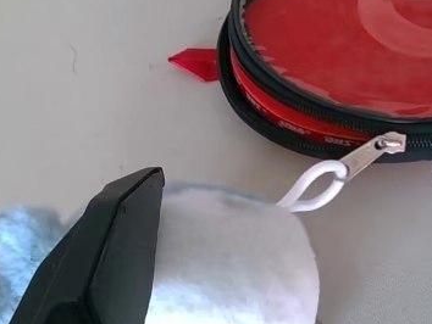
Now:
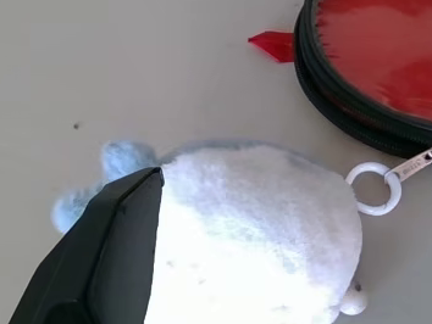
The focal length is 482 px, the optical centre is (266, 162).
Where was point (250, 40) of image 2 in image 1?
[171, 60]
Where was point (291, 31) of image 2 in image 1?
[214, 46]
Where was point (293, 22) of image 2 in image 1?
[215, 37]
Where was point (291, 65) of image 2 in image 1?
[216, 83]
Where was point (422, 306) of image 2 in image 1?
out of view
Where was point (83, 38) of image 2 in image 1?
out of view
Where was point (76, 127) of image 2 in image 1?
out of view
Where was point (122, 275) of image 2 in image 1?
on the gripper
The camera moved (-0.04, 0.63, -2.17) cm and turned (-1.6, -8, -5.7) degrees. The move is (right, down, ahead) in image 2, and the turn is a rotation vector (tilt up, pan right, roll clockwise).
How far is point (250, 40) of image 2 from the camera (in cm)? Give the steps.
Same point in image 1: (171, 60)
Lens distortion: small
With the camera's turn undone = (171, 60) rotated by (1.6, 8, 5.7) degrees = (250, 42)
Parallax in y = 42 - 40 = 2 px, too small to triangulate
Depth ≈ 29.4 cm
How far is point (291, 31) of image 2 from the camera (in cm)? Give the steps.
Same point in image 1: (214, 46)
Lens distortion: small
With the camera's turn undone = (214, 46) rotated by (1.6, 8, 5.7) degrees = (294, 31)
Parallax in x = 294 - 291 = 3 px, too small to triangulate
Depth ≈ 30.5 cm
